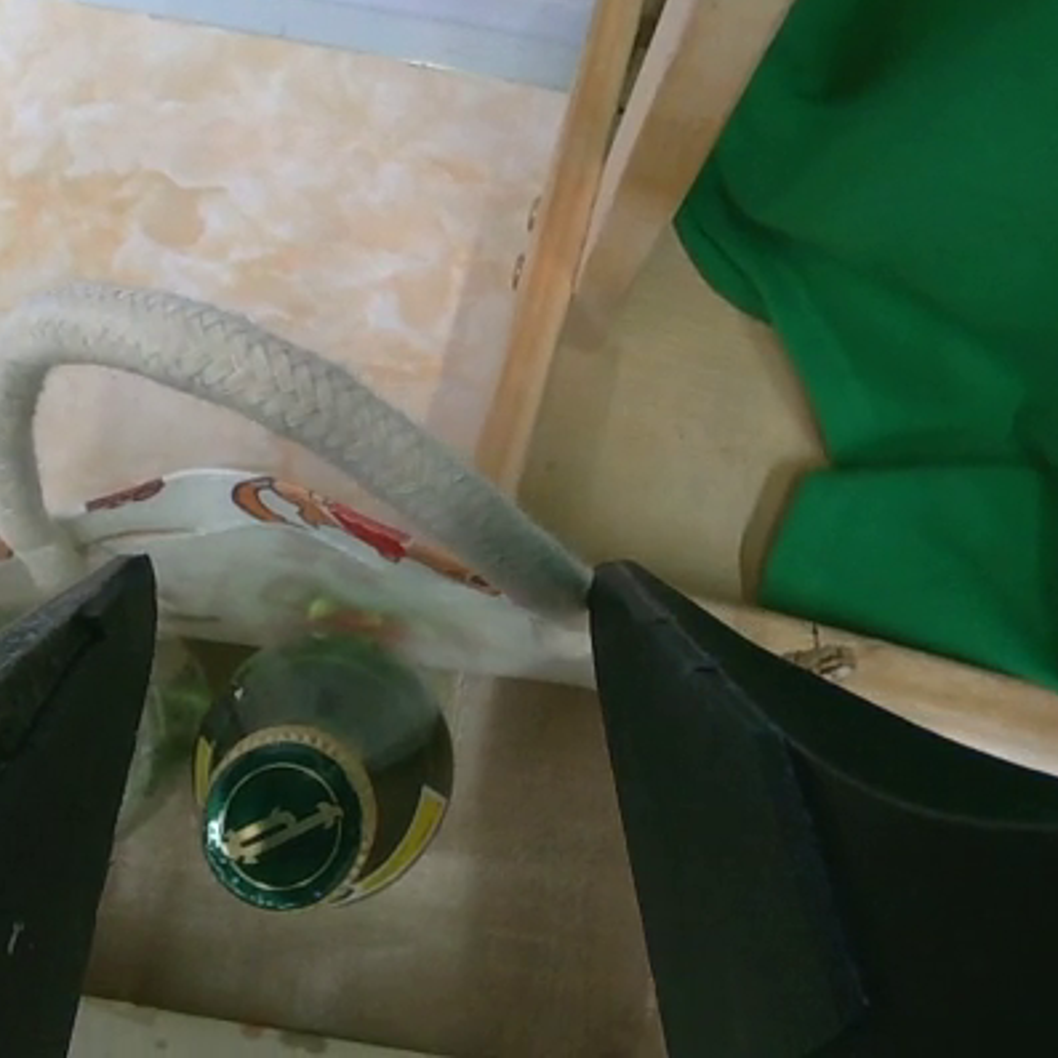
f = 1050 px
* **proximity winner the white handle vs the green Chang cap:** The white handle
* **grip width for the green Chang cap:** 2.6 centimeters
